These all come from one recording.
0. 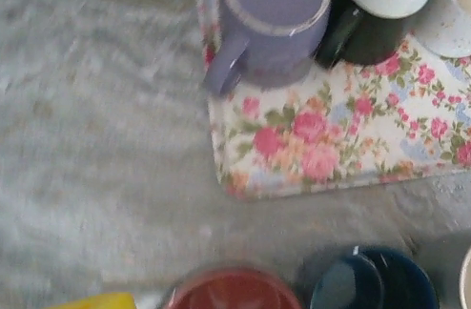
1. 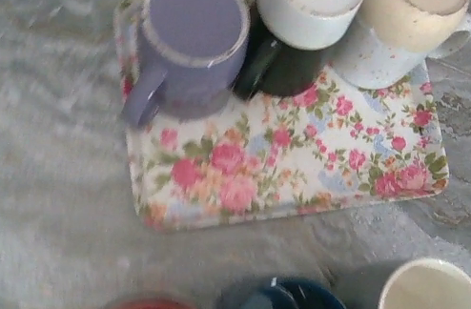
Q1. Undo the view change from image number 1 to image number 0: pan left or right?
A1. right

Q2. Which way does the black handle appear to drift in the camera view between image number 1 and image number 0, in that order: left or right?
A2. right

